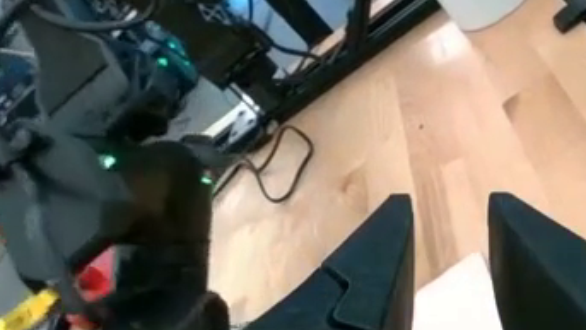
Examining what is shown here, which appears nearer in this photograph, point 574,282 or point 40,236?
point 574,282

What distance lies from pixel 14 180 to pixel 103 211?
0.051 meters

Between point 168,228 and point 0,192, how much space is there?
8.4 centimetres

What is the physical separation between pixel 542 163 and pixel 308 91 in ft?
1.315

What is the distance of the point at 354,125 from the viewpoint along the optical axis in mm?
593

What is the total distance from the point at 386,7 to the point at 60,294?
52.4cm

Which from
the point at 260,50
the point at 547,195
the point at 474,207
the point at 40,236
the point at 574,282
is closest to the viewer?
the point at 574,282

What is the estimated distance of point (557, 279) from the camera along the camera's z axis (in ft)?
0.219

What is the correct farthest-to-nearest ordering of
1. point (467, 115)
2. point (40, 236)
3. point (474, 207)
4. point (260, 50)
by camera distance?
point (260, 50)
point (467, 115)
point (474, 207)
point (40, 236)

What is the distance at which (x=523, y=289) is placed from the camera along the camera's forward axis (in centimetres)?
8.0

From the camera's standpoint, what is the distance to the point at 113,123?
1.122 ft

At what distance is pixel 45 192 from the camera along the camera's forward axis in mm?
304

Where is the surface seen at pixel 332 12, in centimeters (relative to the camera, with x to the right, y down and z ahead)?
(8.1, -30.9, 111.1)

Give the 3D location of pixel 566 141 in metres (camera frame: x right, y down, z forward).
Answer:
(0.184, -0.015, 0.349)

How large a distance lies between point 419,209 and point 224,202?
339mm

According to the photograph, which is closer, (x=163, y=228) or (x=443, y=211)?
(x=163, y=228)

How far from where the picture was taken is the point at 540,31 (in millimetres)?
453

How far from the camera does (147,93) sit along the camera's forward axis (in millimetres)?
348

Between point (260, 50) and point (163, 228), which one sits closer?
point (163, 228)

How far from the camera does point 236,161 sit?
754 mm

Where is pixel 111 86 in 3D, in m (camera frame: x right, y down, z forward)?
(-0.103, -0.047, 0.343)

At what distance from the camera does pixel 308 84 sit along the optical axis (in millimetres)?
710

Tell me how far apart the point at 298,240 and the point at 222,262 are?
0.384 feet
